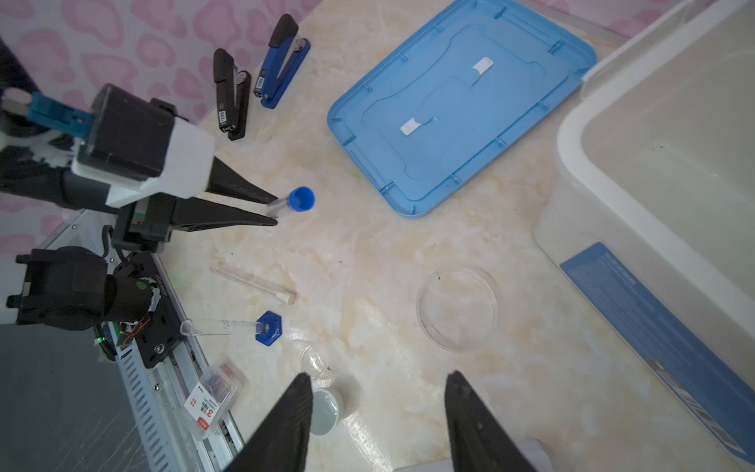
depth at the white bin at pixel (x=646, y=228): 145 mm
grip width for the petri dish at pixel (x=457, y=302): 94 mm
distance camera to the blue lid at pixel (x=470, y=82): 396 mm
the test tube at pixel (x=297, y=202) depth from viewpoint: 181 mm
